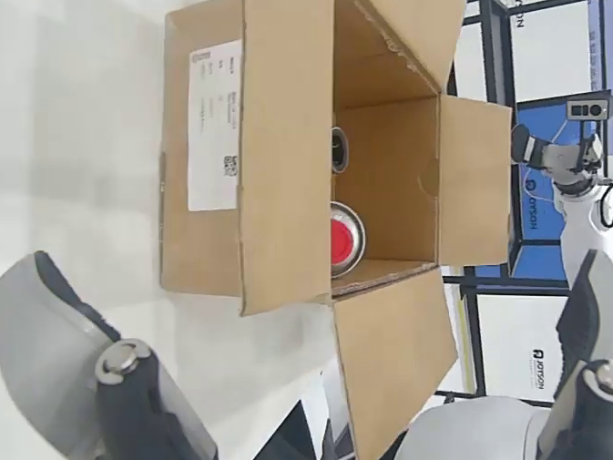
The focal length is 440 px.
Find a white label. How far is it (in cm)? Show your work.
Location: (213, 69)
Edge pixels: (211, 209), (216, 44)
Size in pixels = sqrt((216 - 211)**2 + (209 - 44)**2) = 165 px
Actual size ~ 13.0 cm
Distance from the camera = focal length * actual size / size in pixels = 440 * 13.0 / 165 = 34.7 cm
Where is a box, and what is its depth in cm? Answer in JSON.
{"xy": [319, 43], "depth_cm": 25.8}
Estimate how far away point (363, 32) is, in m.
0.396
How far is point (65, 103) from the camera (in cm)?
28.7
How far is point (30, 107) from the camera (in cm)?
26.8
